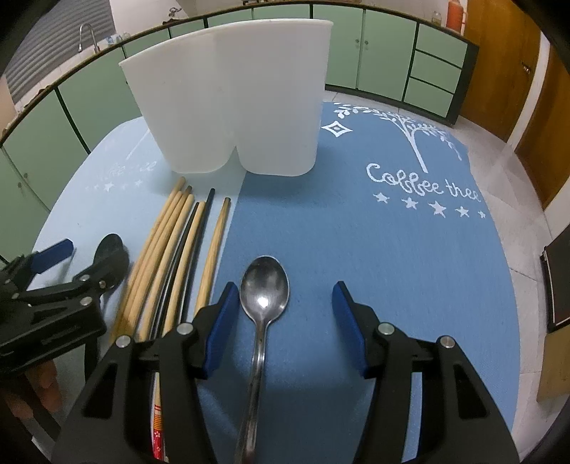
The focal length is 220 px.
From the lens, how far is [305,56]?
0.09m

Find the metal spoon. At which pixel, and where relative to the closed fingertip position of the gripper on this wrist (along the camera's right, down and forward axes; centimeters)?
[264, 286], offset (-1.3, -0.7, -0.8)

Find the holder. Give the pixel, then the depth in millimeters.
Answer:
(235, 100), 124 millimeters

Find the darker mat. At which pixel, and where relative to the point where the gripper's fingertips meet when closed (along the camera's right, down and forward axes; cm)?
[392, 250], offset (7.2, -2.5, 0.8)

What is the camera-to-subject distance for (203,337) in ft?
0.24

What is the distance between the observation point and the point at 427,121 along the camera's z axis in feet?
4.02

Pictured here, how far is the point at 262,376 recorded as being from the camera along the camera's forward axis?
0.10 metres

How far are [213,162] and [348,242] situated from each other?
0.13 meters

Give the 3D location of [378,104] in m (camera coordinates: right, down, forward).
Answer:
(0.702, -0.969, 1.337)

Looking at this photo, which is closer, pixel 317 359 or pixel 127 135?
pixel 317 359

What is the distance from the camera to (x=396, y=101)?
1.30 meters

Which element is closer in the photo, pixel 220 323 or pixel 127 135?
pixel 220 323

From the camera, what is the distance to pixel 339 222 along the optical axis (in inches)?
5.96

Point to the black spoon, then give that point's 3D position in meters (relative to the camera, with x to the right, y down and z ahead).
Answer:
(112, 250), at (-0.134, 0.013, 0.129)

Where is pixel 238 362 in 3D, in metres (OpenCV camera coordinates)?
(-0.026, 0.071, 0.104)

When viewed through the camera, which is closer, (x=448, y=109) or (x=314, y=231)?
(x=314, y=231)

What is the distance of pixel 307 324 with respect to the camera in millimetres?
115

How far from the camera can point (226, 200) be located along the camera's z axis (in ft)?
0.53

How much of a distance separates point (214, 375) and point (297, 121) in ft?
0.54

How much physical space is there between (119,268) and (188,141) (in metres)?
0.11

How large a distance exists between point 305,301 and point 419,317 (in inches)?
2.95
